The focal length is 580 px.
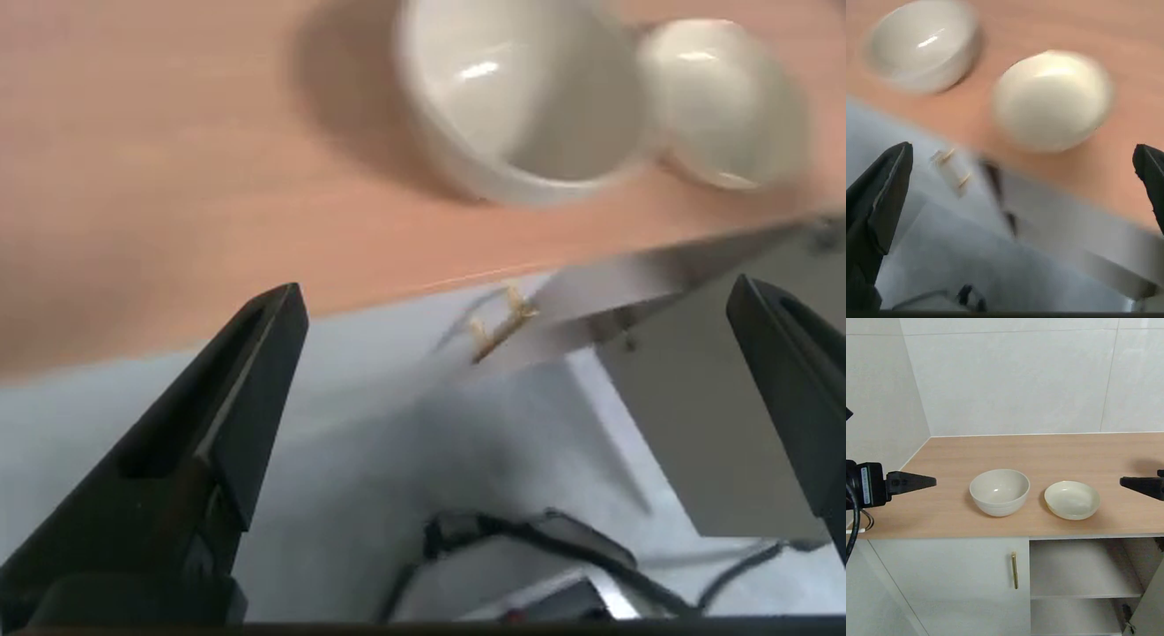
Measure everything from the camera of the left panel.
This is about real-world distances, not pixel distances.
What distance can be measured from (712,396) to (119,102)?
2.744ft

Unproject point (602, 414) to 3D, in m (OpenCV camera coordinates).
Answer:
(0.368, 0.197, 1.143)

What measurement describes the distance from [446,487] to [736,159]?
80.4 cm

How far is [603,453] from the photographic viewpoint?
1121 millimetres

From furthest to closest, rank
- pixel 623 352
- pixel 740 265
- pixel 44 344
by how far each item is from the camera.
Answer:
pixel 623 352 → pixel 740 265 → pixel 44 344

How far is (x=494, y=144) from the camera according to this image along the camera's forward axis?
0.327 m

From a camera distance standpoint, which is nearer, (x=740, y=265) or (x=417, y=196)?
(x=417, y=196)

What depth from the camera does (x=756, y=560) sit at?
1099 millimetres

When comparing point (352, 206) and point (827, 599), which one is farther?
point (827, 599)

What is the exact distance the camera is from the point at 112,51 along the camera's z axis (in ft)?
0.933

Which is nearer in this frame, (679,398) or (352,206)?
(352,206)

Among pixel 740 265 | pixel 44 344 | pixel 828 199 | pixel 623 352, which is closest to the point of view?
pixel 44 344

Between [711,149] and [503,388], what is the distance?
790mm

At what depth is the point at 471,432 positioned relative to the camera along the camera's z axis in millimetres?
1071

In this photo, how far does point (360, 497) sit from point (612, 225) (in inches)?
31.13

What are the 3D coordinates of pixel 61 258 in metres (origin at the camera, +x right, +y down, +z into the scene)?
(-0.145, -0.024, 0.243)

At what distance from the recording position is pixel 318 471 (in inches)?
38.75

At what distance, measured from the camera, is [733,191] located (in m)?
0.348

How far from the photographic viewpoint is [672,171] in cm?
34.3

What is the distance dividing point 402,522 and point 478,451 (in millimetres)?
187

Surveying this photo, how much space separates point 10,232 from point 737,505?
38.52 inches

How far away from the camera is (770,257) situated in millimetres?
671

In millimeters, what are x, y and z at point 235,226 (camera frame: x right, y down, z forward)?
(-83, -41, 265)
